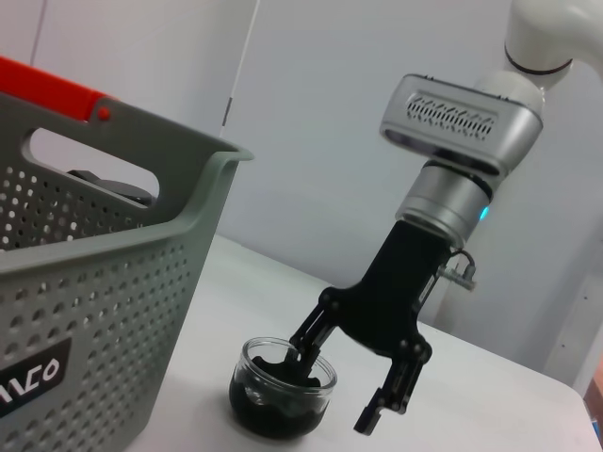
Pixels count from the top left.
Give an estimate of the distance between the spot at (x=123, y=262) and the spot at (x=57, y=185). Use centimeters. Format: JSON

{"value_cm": 20.1}

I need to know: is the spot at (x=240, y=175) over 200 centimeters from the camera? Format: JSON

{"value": false}

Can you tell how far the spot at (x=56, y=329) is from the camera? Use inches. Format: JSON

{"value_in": 8.6}

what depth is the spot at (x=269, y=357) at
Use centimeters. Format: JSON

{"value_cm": 45.0}

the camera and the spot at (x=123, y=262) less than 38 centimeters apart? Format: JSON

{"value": true}

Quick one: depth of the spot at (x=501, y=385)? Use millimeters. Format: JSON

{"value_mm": 674}

